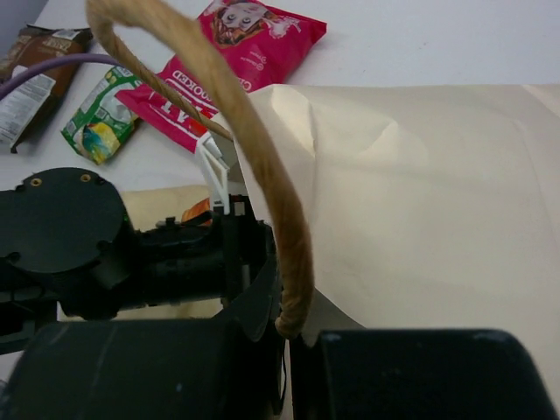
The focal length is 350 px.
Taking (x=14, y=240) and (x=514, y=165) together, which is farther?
(x=514, y=165)

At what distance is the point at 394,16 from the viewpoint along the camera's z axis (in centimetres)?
47.9

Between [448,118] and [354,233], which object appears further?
[448,118]

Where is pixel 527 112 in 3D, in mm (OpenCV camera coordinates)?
(252, -108, 356)

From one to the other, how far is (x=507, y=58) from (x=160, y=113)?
44.7cm

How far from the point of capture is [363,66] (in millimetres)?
464

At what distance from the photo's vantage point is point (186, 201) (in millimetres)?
390

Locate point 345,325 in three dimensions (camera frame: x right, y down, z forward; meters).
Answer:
(0.014, 0.026, 0.081)

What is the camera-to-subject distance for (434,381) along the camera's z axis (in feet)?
0.10

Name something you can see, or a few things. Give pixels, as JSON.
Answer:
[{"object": "cord handle", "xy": [254, 166]}]

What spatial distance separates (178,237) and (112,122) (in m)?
0.38

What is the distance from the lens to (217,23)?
47.6 cm

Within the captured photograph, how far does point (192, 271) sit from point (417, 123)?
0.25 m

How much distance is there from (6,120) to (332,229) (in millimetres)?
568

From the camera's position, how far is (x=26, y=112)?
0.56 metres

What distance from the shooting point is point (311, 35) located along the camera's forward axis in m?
0.46

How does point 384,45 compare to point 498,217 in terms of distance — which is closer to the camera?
point 498,217

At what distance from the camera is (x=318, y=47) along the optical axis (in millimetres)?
494
